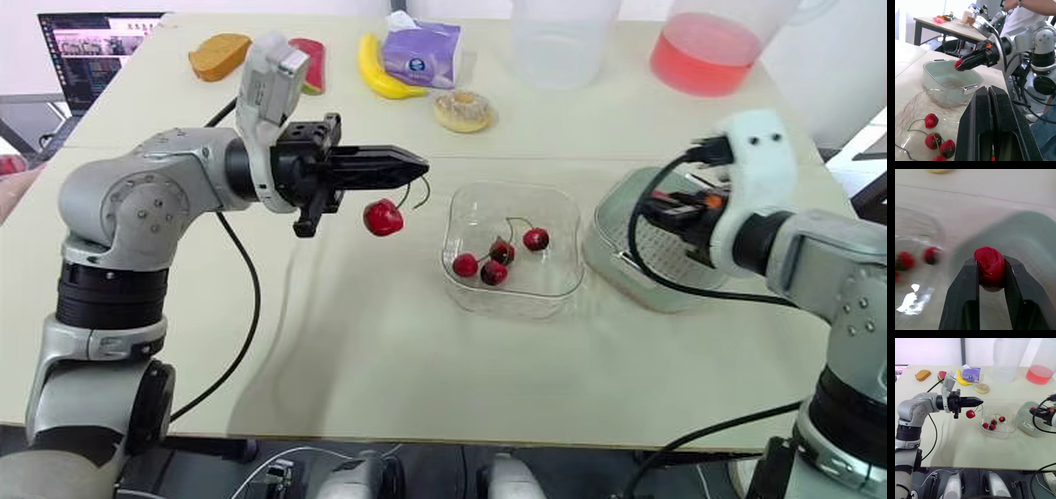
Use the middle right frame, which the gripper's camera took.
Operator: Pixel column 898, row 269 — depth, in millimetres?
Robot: 231 millimetres
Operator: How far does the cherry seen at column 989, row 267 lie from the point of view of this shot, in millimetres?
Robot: 79 millimetres
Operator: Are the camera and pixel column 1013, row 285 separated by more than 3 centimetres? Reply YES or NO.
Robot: YES
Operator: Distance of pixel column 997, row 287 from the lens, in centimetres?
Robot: 8.2 centimetres
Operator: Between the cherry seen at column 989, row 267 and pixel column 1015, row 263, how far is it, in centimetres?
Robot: 1.6 centimetres
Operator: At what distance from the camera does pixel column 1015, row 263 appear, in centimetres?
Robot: 7.8 centimetres
